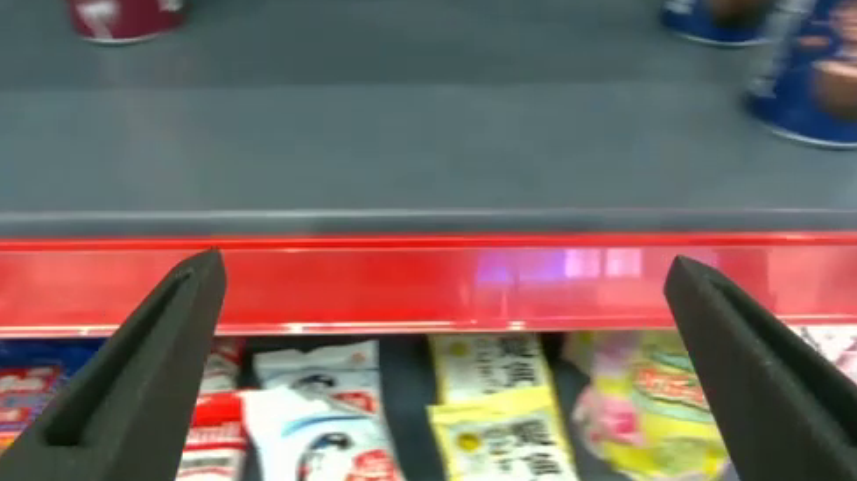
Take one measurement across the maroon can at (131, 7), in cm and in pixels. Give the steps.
True span ≈ 6.1 cm
Edges: (67, 7), (183, 7)
Span in the image = 183 - 67 = 116 px
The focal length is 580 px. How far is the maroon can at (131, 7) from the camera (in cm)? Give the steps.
Depth = focal length * true span / span in the image = 580 * 6.1 / 116 = 30.5 cm
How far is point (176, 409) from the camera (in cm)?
10.0
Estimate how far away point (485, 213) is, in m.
0.218
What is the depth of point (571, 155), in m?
0.248
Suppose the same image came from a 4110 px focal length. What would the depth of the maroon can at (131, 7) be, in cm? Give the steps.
Depth = focal length * true span / span in the image = 4110 * 6.1 / 116 = 216.1 cm
